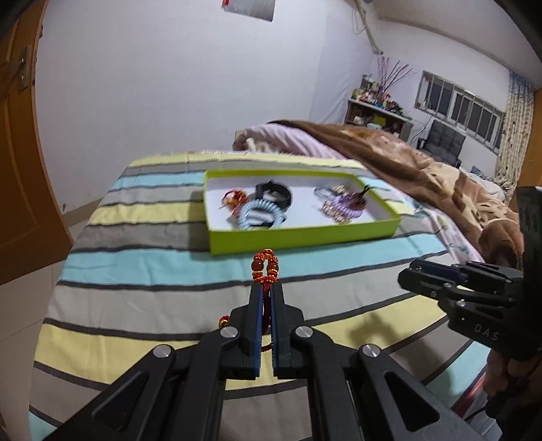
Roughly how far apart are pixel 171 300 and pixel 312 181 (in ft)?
0.990

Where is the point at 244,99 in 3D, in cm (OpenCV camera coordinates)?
(-17.7, -83.4, 131.5)

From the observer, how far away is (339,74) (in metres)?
1.782

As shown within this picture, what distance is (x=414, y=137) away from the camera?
2.019m

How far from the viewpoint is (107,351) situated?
0.376ft

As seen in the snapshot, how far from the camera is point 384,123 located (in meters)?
2.084

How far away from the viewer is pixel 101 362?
10.5 centimetres

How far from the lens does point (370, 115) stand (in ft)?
7.140

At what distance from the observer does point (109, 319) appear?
13.8 centimetres

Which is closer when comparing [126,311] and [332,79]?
[126,311]

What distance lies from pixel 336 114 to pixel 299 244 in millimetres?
2319

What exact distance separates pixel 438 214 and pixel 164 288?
2.192ft

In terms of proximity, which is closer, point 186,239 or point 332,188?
point 186,239

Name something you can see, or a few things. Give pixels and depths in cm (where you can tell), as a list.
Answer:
- lime green box (304, 235): 24.1 cm
- red beaded bracelet (265, 269)

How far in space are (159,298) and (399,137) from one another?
2475mm

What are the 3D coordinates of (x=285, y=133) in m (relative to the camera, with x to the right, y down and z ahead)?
(0.052, -0.301, 0.711)

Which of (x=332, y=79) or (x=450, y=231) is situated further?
(x=332, y=79)

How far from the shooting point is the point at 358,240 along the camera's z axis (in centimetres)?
28.4
